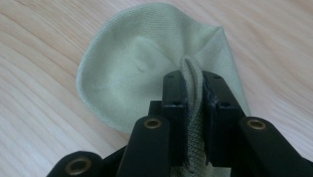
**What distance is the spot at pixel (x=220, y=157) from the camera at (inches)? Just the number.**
2.9

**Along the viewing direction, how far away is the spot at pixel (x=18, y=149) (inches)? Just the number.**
5.3

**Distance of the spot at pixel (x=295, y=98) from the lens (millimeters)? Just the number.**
142

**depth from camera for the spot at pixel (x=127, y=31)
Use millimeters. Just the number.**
107

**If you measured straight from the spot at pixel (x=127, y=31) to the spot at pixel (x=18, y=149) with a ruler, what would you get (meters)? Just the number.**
0.096

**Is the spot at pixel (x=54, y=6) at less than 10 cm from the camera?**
no

